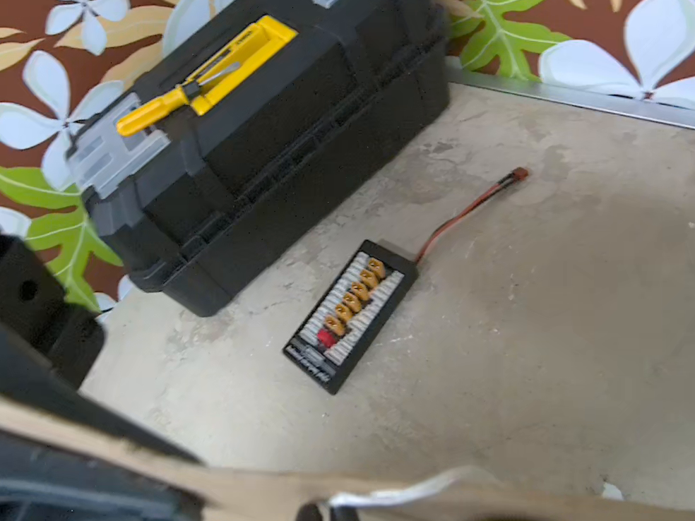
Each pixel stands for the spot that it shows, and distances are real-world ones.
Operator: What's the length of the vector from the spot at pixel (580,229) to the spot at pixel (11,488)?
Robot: 18.2 inches
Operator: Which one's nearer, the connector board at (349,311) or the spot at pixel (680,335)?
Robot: The spot at pixel (680,335)
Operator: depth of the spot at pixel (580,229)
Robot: 17.8 inches
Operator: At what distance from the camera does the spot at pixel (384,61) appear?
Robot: 19.0 inches
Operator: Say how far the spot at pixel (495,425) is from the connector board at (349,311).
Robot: 6.3 inches
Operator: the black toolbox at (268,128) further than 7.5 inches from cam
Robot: Yes
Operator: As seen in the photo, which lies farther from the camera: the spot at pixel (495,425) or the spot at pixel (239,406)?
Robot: The spot at pixel (239,406)
